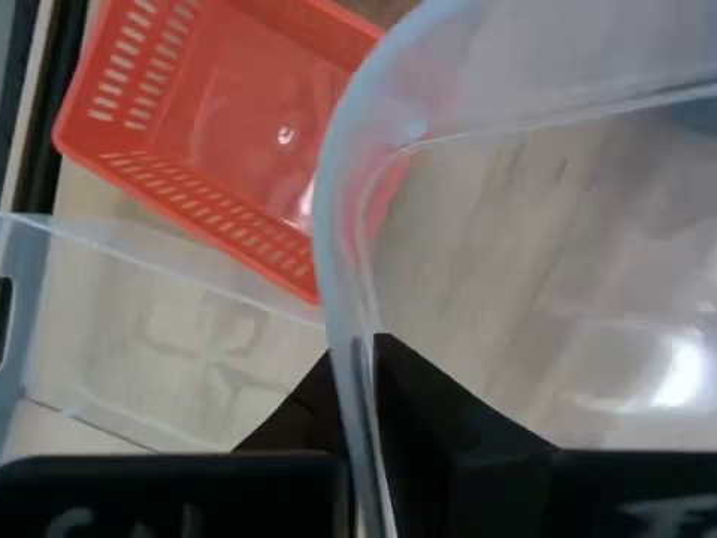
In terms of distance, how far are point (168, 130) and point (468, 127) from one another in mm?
176

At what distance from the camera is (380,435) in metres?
0.090

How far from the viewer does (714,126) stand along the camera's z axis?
278 mm

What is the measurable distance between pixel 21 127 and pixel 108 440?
9.29 inches

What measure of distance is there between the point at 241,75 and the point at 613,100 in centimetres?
20.8

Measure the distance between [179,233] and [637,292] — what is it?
287mm

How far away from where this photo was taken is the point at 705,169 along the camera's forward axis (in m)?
0.282

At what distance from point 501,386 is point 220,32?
0.883 feet

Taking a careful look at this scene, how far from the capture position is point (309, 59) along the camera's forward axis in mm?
263

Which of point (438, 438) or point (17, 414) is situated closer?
point (438, 438)

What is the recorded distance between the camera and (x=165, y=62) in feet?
0.828

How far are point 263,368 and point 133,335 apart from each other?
0.100 m

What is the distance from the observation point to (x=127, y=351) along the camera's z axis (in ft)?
1.114

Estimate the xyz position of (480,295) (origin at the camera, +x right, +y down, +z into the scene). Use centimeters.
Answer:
(7.5, 1.6, 30.7)

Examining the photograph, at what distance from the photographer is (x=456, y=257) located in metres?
0.305

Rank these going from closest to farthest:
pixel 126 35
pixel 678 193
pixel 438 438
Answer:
pixel 438 438, pixel 126 35, pixel 678 193

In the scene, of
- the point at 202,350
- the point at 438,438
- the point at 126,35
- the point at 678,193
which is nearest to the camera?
the point at 438,438

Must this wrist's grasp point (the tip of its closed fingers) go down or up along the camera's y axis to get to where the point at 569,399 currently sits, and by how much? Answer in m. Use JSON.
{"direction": "down", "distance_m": 0.061}

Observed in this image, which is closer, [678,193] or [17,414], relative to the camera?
[678,193]

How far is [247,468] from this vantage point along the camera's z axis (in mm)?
34

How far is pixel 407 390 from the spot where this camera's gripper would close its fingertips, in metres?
0.033

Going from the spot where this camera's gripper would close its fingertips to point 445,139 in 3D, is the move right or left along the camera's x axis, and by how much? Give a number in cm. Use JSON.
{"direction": "right", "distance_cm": 5.1}

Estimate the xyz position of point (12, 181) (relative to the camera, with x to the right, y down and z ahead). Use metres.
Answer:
(-0.243, -0.061, 0.318)

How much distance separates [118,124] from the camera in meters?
0.246

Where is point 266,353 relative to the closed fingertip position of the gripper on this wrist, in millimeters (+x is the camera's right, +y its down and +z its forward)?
(-64, 38, 217)

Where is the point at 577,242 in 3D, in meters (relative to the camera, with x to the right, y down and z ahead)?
(0.128, -0.015, 0.296)
